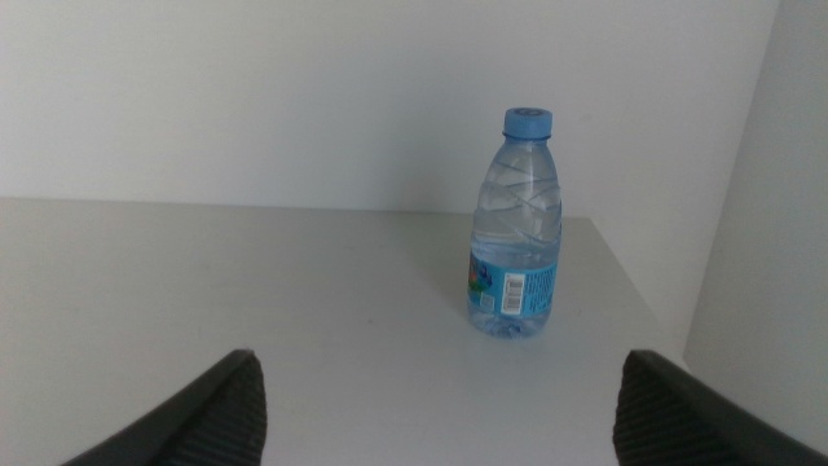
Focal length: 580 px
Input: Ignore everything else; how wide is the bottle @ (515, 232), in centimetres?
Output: A gripper closing on the bottle @ (515, 232) needs an opening of about 6.3 cm.
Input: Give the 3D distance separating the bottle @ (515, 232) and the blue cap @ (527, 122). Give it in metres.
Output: As the crow flies, the bottle @ (515, 232) to the blue cap @ (527, 122) is 0.076 m.
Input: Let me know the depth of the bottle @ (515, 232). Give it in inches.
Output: The camera is separated from the bottle @ (515, 232) by 16.1 in.
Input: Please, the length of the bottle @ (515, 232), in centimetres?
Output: The maximum extent of the bottle @ (515, 232) is roughly 16.9 cm.
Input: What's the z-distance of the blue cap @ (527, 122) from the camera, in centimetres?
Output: The blue cap @ (527, 122) lies at roughly 38.5 cm from the camera.
